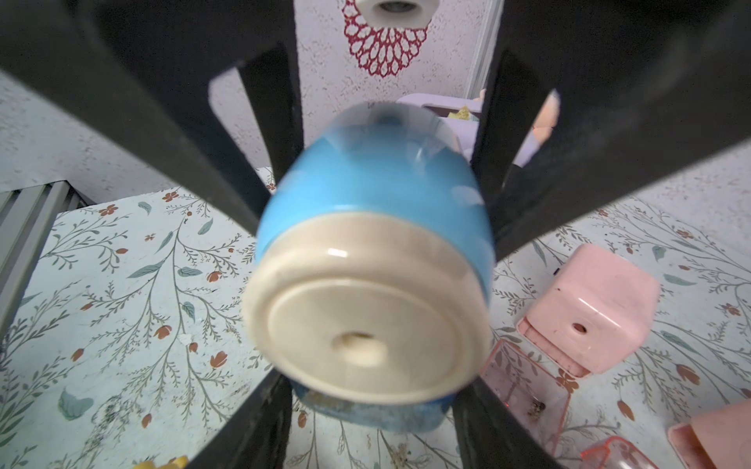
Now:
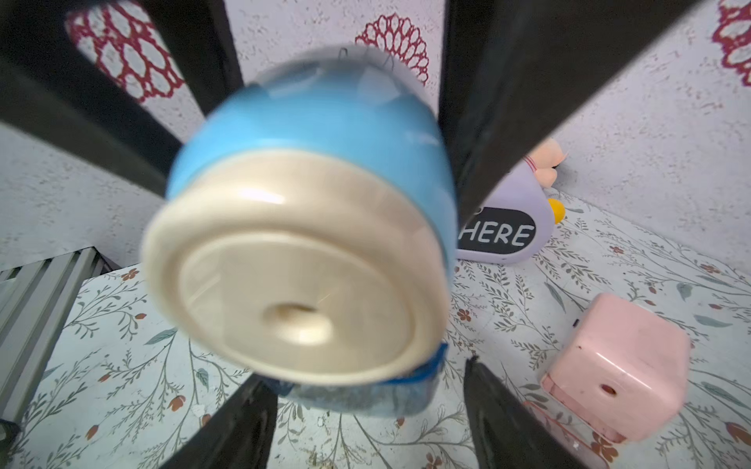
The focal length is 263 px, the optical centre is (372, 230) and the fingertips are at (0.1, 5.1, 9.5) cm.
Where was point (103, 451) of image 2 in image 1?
[90, 371]
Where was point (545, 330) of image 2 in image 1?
[526, 281]
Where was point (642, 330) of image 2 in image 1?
[619, 276]
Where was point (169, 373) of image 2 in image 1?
[154, 305]
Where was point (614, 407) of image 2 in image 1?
[582, 343]
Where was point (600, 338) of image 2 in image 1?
[578, 282]
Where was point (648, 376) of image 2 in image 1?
[618, 315]
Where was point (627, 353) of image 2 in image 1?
[602, 295]
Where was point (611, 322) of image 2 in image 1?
[591, 268]
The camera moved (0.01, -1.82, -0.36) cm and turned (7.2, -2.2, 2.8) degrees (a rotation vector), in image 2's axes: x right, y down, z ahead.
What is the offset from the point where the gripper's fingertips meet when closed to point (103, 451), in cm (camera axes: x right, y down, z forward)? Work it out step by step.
In image 1: (90, 371)
Lens distortion: small, but non-square pixels can throw off triangulation
Depth by eye: about 19.1 cm
Right of the camera: about -19.5 cm
Down from the camera: about 15.0 cm
From the fingertips = (right, down, depth) - fingertips = (-19.5, 15.0, 19.1) - (0.1, 5.1, 9.5) = (-19.6, 9.9, 9.6) cm
Between the fingers? no
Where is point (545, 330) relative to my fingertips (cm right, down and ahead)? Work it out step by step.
In image 1: (526, 281)
Lens distortion: small, but non-square pixels can throw off triangulation
Depth by eye: about 26.1 cm
Right of the camera: about 17.3 cm
Down from the camera: about 9.3 cm
From the fingertips = (right, down, depth) - fingertips = (17.3, 9.3, 26.1) - (0.1, 5.1, 9.5) = (17.2, 4.2, 16.6) cm
Between the fingers? no
